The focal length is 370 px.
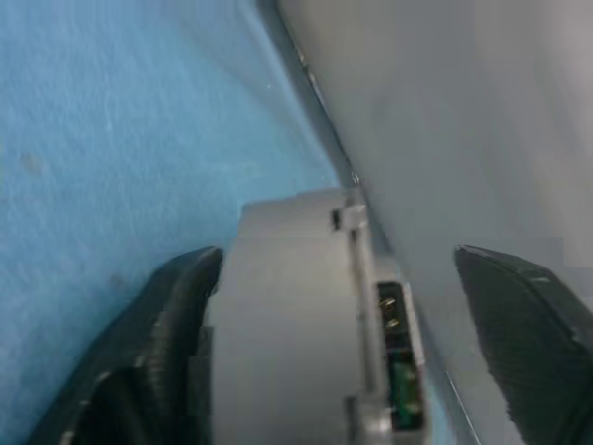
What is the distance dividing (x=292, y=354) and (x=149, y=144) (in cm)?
11.2

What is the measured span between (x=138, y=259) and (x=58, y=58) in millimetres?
74

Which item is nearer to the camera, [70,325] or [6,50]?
[70,325]

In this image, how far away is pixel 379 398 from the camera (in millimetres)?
61

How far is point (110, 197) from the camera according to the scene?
0.11m

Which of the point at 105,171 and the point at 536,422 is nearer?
the point at 536,422

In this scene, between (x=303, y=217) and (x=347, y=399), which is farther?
(x=303, y=217)

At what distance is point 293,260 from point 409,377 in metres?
0.03

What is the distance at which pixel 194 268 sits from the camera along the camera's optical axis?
0.09 metres

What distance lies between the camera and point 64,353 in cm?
7.6

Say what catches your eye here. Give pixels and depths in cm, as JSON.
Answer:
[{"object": "housing", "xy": [296, 316], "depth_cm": 6.7}]

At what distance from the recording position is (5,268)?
0.08 metres

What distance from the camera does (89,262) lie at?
94 millimetres

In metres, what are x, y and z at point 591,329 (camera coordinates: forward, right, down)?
(0.062, 0.051, 0.018)

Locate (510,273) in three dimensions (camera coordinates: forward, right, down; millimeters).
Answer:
(78, 46, 10)

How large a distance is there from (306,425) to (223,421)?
1.4 centimetres

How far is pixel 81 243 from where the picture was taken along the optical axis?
9.5 centimetres

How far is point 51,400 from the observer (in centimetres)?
7.0
